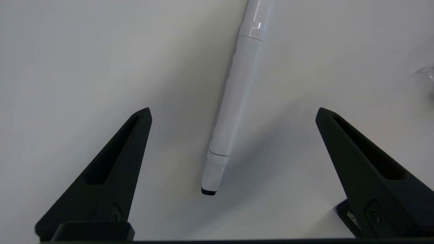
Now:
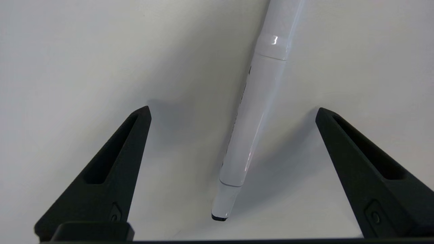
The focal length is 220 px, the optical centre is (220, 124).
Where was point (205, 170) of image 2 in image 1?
[196, 147]
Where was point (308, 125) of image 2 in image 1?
[283, 102]
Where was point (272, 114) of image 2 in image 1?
[253, 92]
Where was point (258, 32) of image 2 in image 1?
[241, 22]
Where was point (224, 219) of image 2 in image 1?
[213, 192]
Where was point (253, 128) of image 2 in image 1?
[238, 100]
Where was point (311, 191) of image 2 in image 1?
[288, 166]
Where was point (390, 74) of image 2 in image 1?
[341, 58]
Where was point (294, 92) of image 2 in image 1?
[270, 72]
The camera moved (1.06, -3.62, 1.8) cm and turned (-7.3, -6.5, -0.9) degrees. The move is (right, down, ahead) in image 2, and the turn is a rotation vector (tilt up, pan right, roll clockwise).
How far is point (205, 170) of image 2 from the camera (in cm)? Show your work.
Match in image 1: (196, 147)
Lens distortion: small
With the camera's turn undone = (196, 147) rotated by (7.3, 6.5, 0.9) degrees = (221, 119)
Parallax in y = 119 − 170 = -51 px
Pixels from centre = 119 − 124 = -5 px
Depth = (focal length × move down − pixels from centre × move ahead) / parallax = (220 × (-3.62) − (-5) × 1.8) / (-51) = (-796.4 − (-9)) / (-51) = -787.4 / (-51) = 15.4 cm
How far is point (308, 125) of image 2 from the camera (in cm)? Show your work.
Match in image 1: (283, 102)
Lens distortion: small
With the camera's turn undone = (283, 102) rotated by (7.3, 6.5, 0.9) degrees = (313, 73)
Parallax in y = 73 − 125 = -52 px
Pixels from centre = 73 − 124 = -51 px
Depth = (focal length × move down − pixels from centre × move ahead) / parallax = (220 × (-3.62) − (-51) × 1.8) / (-52) = (-796.4 − (-91.8)) / (-52) = -704.6 / (-52) = 13.6 cm
